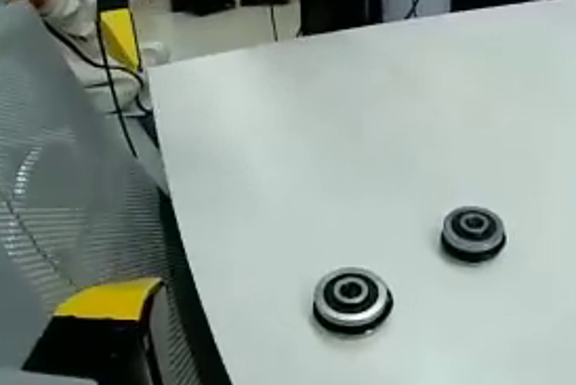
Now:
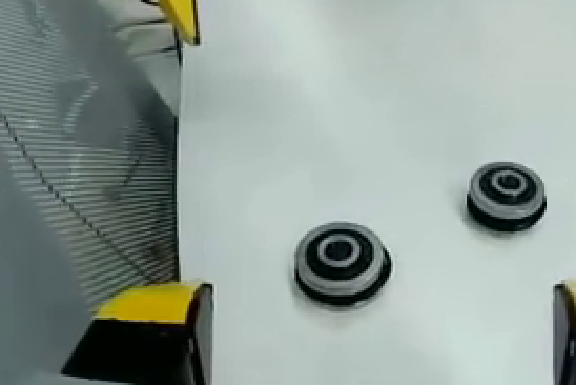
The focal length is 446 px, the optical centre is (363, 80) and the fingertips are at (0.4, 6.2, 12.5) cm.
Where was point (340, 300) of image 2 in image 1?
[353, 330]
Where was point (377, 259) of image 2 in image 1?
[381, 295]
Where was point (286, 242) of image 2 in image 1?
[299, 286]
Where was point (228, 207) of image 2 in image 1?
[234, 261]
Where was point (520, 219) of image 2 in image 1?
[485, 251]
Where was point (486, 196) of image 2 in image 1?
[457, 235]
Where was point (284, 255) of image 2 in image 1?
[299, 296]
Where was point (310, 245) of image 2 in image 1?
[326, 286]
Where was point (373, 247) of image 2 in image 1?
[377, 285]
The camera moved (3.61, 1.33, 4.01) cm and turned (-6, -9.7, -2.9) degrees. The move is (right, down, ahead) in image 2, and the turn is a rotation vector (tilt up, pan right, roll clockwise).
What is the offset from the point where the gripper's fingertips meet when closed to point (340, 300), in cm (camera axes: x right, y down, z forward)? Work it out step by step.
Match in image 1: (353, 330)
Lens distortion: large, but it has little effect on this depth
Corrected for the turn = (353, 330) rotated by (6, 9.7, 2.9) degrees = (417, 275)
Disparity in x = 417 - 340 = 77 px
Pixels from centre = 417 - 363 = 54 px
Depth = (focal length * move right - pixels from centre * move ahead) / disparity = (446 * 3.61 - 54 * 4.01) / 77 = (1610.06 - 216.54) / 77 = 1393.52 / 77 = 18.1 cm
Right of the camera ≈ -1.0 cm
Down from the camera ≈ 9.8 cm
From the fingertips = (right, down, depth) - fingertips = (-1.0, 9.8, 18.1) - (0.4, 6.2, 12.5) = (-1.4, 3.6, 5.6) cm
Would the fingertips close on that exact spot? no
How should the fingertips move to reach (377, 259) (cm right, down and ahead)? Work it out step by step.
Match in image 1: (381, 295)
Lens distortion: large, but it has little effect on this depth
Corrected for the turn = (381, 295) rotated by (6, 9.7, 2.9) degrees = (446, 246)
Disparity in x = 446 - 377 = 69 px
Pixels from centre = 446 - 363 = 83 px
Depth = (focal length * move right - pixels from centre * move ahead) / disparity = (446 * 3.61 - 83 * 4.01) / 69 = (1610.06 - 332.83) / 69 = 1277.23 / 69 = 18.5 cm
Right of the camera ≈ 0.6 cm
Down from the camera ≈ 7.9 cm
From the fingertips = (right, down, depth) - fingertips = (0.6, 7.9, 18.5) - (0.4, 6.2, 12.5) = (0.2, 1.7, 6.0) cm
Would the fingertips close on that exact spot? no
